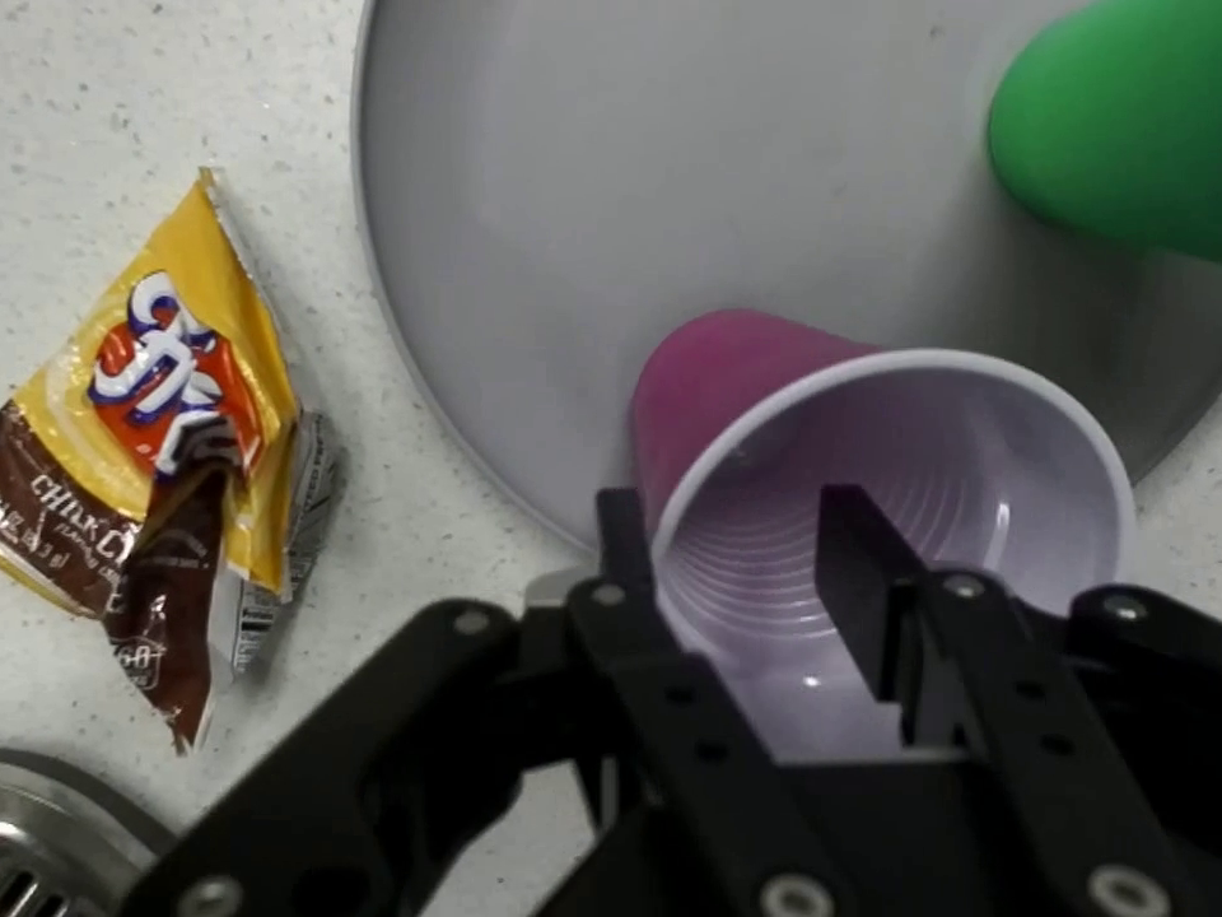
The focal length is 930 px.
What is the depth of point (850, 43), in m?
0.256
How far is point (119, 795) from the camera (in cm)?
31.3
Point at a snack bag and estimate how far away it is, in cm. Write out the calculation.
Location: (136, 446)
Opposite edges: (64, 349), (313, 563)
Size in pixels = sqrt((313 - 64)^2 + (563 - 349)^2) = 328 px
True size ≈ 9.5 cm
Distance from the camera = focal length * true size / size in pixels = 930 * 9.5 / 328 = 26.9 cm
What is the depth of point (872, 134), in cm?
26.3
